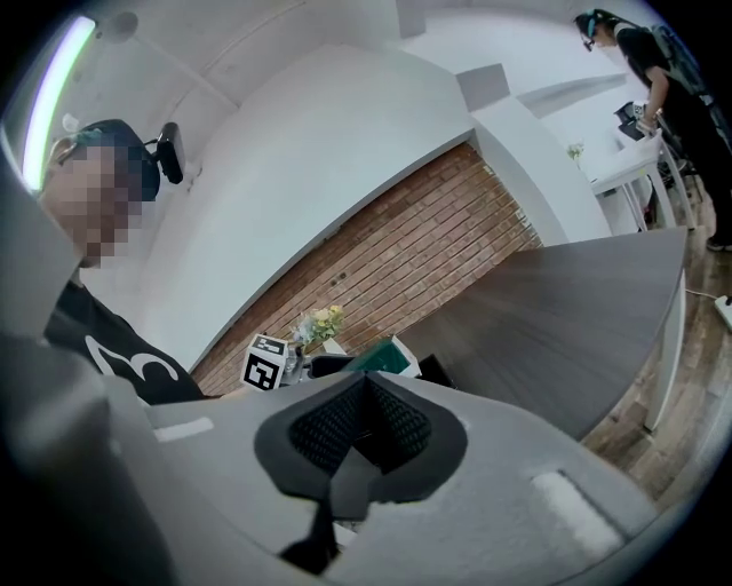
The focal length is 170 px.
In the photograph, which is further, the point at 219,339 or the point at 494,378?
the point at 219,339

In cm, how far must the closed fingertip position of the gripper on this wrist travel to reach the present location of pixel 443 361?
43.5

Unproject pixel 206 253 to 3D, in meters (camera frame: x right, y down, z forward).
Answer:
(-1.199, -0.273, 1.009)

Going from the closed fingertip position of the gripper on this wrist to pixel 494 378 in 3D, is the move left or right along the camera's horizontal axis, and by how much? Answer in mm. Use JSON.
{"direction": "right", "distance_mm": 258}

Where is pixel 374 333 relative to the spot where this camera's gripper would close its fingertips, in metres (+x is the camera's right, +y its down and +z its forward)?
(0.050, 0.189, 0.834)

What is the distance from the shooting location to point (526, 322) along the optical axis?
1.081 feet

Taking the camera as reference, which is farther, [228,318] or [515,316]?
[228,318]

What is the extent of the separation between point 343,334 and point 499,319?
0.775 metres

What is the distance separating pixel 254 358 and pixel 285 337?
0.948m

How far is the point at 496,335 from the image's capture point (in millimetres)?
375

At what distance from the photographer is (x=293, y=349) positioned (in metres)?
0.282

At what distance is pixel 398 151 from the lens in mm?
698

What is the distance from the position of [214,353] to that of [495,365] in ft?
6.598

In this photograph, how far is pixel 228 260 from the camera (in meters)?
0.960

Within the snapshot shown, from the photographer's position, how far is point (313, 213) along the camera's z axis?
81.2cm

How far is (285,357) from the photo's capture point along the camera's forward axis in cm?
24.4

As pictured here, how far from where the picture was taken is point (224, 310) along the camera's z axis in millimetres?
1004

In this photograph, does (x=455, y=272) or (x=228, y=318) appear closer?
(x=455, y=272)

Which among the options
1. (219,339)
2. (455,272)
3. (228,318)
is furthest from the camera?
(219,339)

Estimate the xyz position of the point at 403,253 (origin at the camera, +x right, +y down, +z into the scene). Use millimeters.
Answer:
(187, -188, 871)

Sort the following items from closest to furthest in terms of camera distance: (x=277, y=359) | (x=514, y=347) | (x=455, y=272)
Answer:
1. (x=277, y=359)
2. (x=514, y=347)
3. (x=455, y=272)

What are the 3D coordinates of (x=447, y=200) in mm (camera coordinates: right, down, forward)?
(420, -463, 796)

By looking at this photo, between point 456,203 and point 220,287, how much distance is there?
1.565 m

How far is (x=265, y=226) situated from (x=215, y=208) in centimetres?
58.7

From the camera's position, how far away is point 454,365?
0.396m

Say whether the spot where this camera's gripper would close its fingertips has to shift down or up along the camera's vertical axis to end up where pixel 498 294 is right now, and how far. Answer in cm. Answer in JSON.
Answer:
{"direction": "up", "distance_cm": 3.6}

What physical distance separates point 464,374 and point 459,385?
30 mm
